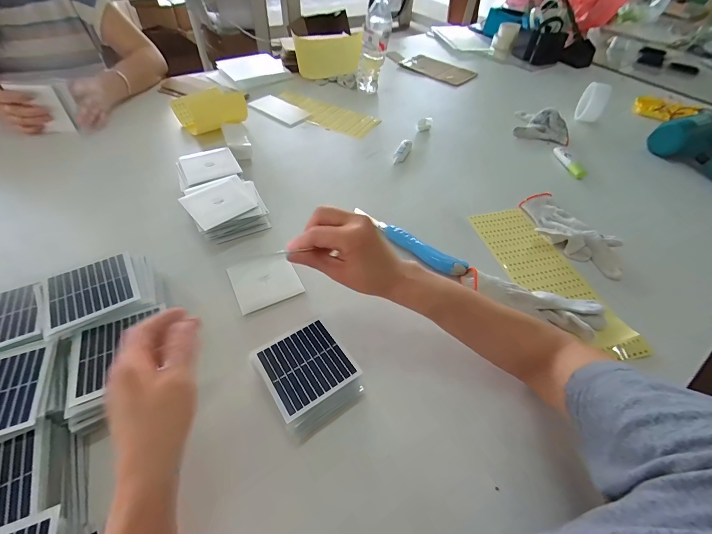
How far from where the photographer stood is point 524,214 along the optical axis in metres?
0.58

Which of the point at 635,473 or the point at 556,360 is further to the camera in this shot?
the point at 556,360

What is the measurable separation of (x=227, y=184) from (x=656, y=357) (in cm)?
65.7

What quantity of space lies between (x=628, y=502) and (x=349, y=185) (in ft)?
2.12

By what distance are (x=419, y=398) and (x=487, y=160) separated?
748 mm

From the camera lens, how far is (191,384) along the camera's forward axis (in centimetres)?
25.3

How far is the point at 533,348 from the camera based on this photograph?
0.31 metres

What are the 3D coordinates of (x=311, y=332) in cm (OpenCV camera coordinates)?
(-5.1, 7.6, 36.5)

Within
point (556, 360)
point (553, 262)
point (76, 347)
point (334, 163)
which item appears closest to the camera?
point (556, 360)

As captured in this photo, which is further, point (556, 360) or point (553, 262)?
point (553, 262)

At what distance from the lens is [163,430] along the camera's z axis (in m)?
0.23

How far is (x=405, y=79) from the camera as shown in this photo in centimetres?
105.8

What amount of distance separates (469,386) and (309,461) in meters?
0.20

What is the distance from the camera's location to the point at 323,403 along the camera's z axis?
1.054 feet

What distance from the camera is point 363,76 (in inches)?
34.77

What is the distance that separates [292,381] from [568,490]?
11.20 inches

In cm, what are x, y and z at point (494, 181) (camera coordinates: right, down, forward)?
(38.8, -23.9, 88.9)

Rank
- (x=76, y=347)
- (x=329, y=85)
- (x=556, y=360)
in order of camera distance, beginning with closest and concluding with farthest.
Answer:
(x=556, y=360), (x=76, y=347), (x=329, y=85)

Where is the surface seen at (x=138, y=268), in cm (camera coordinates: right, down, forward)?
(-27.3, 0.2, 39.8)

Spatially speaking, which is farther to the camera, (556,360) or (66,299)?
(66,299)

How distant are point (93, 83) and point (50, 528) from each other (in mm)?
836

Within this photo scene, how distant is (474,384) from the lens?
0.35m

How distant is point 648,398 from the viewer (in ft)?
0.75
